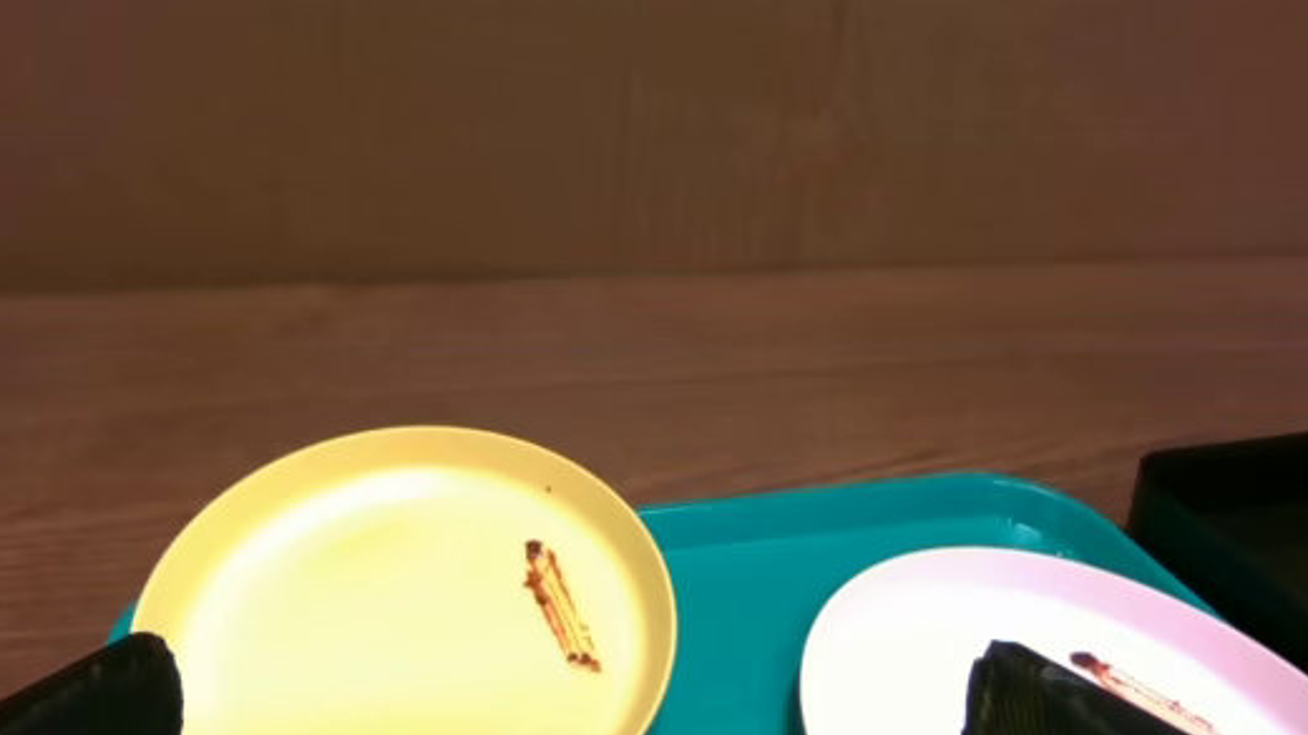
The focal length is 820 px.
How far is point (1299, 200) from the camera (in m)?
0.691
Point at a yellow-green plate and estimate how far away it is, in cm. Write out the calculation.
Location: (408, 628)
Edges: (154, 633), (675, 633)
Span in pixels = 675 − 154 = 521 px
Real span ≈ 17.6 cm
Distance from the camera = focal length × real span / span in pixels = 820 × 17.6 / 521 = 27.7 cm
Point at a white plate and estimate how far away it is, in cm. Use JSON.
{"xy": [904, 690], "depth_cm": 29.2}
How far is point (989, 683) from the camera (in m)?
0.092
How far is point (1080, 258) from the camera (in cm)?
68.7
